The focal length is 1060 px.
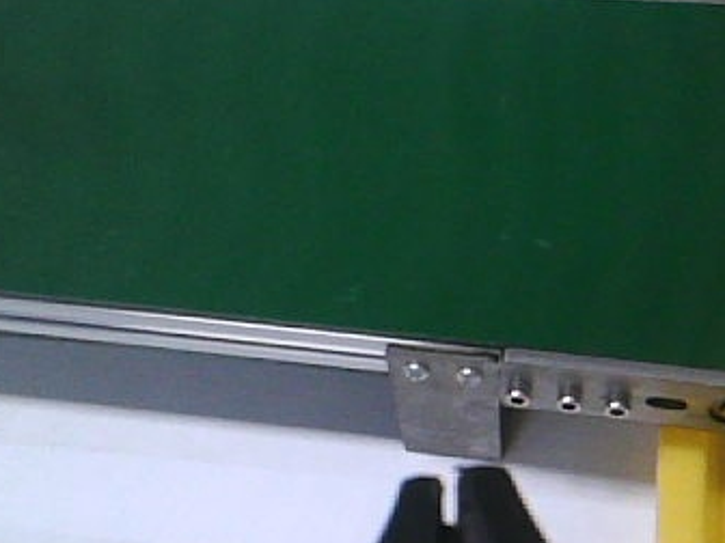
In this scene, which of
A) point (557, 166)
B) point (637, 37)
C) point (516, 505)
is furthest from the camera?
point (637, 37)

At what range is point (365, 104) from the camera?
36.0 cm

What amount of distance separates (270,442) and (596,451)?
112 millimetres

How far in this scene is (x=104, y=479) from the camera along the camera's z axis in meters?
0.371

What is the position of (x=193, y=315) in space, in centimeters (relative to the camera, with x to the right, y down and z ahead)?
(-5.0, 1.3, 32.1)

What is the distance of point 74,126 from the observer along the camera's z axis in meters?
0.368

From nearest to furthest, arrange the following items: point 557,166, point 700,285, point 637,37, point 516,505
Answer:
point 516,505 → point 700,285 → point 557,166 → point 637,37

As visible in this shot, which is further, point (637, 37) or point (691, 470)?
point (637, 37)

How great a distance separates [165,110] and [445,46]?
0.325 ft

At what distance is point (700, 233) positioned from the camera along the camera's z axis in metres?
0.317

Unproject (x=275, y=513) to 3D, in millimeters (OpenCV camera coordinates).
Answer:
(-29, 81, 357)

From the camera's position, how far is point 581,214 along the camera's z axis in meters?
0.326

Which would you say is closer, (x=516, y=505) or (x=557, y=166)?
(x=516, y=505)

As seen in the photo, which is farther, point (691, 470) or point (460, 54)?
point (460, 54)

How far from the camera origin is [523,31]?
0.372 metres

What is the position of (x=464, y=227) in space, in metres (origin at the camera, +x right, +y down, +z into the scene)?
(0.032, -0.014, 0.328)

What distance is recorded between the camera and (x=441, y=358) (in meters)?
0.308

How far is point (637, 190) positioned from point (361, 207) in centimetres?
8.7

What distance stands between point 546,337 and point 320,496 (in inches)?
4.09

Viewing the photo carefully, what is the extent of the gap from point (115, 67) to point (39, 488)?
0.147 m

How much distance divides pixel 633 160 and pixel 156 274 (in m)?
0.154

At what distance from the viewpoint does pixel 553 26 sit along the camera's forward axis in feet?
1.221

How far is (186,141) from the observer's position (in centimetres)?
35.9
